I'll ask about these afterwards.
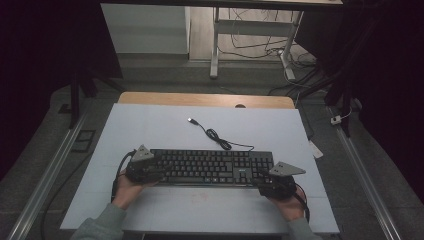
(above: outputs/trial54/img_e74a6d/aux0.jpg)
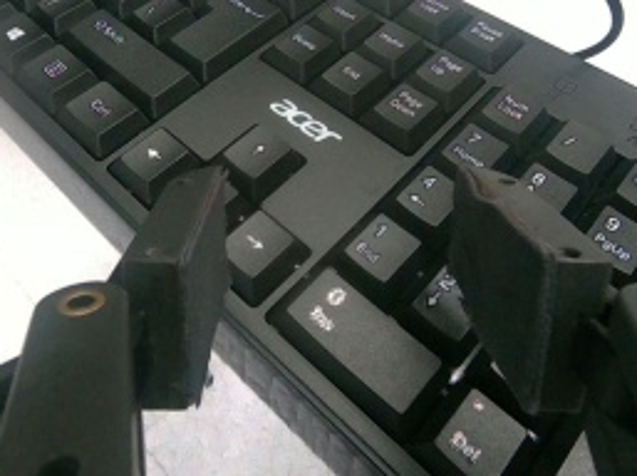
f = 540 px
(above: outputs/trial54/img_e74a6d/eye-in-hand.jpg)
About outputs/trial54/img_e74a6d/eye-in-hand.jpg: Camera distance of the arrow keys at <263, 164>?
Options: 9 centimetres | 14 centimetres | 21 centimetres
14 centimetres
